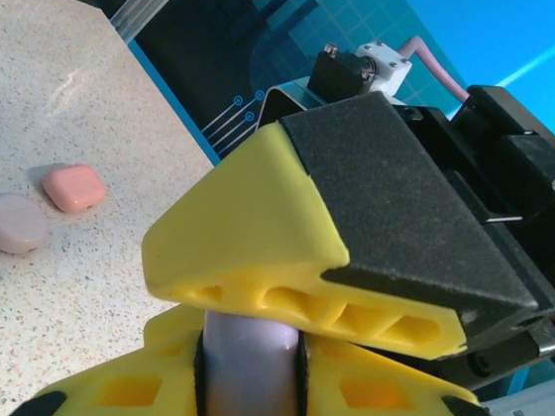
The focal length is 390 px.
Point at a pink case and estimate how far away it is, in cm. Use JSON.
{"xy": [73, 187], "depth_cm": 35.2}
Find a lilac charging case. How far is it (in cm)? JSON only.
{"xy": [249, 382], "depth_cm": 7.3}
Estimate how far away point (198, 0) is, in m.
0.71
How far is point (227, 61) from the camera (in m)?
0.72
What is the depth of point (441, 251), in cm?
6.2
